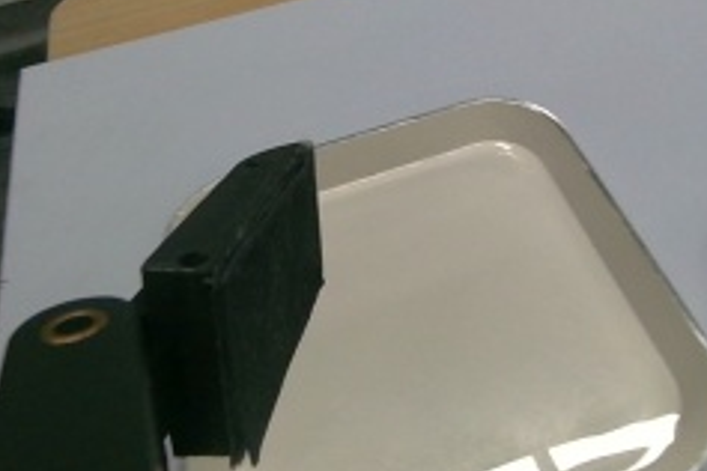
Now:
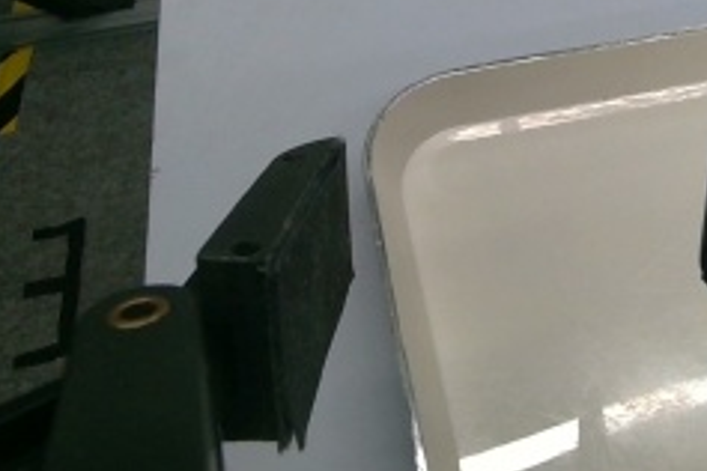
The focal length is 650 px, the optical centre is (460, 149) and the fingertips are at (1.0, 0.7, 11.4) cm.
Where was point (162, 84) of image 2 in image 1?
[13, 210]
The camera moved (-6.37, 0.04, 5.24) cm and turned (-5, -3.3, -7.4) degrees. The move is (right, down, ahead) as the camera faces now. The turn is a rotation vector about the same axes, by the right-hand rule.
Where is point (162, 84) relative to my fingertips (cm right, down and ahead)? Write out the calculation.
Same point in image 1: (13, 210)
Lens distortion: small
Corrected for the turn = (13, 210) rotated by (5, 3.3, 7.4) degrees = (66, 99)
Shift in x = 66 − 162 = -96 px
Pixels from centre = 66 − 460 = -394 px
Depth = (focal length × move right − pixels from centre × move ahead) ÷ shift = (650 × (-6.37) − (-394) × 5.24) ÷ (-96) = (-4140.5 − (-2064.56)) ÷ (-96) = -2075.94 ÷ (-96) = 21.6 cm
Right of the camera = (x − centre x) × depth ÷ focal length = (162 − 460) × 21.6 ÷ 650 = -9.9 cm
Down from the camera = (y − centre y) × depth ÷ focal length = (84 − 149) × 21.6 ÷ 650 = -2.2 cm
From the fingertips = (right, down, depth) − fingertips = (-9.9, -2.2, 21.6) − (1.0, 0.7, 11.4) = (-10.9, -2.9, 10.2) cm
Between the fingers? no
